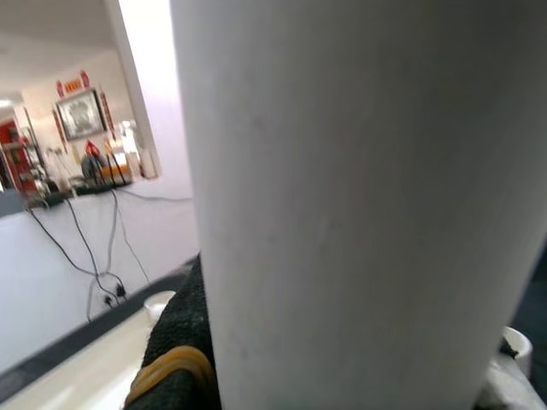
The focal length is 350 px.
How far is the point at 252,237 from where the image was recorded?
55mm

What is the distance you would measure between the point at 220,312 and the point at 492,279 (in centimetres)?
4.6

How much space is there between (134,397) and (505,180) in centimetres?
6.8

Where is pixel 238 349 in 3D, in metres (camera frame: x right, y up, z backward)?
(-0.006, -0.027, -0.062)

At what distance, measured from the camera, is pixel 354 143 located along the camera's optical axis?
4.7 cm

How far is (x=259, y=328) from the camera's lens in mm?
58

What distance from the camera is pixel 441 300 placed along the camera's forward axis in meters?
0.053

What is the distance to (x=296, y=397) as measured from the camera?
2.38 inches

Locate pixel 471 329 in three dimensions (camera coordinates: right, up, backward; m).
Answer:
(0.033, -0.021, -0.057)

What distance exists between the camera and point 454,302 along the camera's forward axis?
0.177ft

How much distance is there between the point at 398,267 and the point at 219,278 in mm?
31

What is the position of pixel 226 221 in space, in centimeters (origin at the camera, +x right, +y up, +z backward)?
(-0.8, -0.3, -5.7)

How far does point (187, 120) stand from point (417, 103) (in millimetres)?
37

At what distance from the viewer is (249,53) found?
0.048m

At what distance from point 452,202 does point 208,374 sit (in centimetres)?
5.2

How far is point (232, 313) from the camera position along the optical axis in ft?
0.200

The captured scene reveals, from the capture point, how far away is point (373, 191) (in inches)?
1.90
